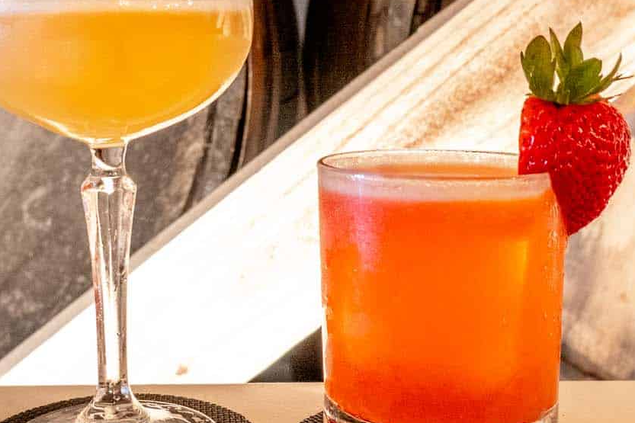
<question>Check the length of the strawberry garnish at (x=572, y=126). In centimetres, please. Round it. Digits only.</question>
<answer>6</answer>
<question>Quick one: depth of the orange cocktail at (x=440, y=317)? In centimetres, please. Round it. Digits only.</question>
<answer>36</answer>
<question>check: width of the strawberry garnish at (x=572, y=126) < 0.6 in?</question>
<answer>No</answer>
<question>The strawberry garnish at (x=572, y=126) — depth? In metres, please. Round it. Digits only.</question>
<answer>0.36</answer>
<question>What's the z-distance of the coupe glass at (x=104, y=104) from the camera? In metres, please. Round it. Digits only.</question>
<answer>0.43</answer>
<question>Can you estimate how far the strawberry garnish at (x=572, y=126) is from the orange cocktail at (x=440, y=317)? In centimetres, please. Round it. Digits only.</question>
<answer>7</answer>
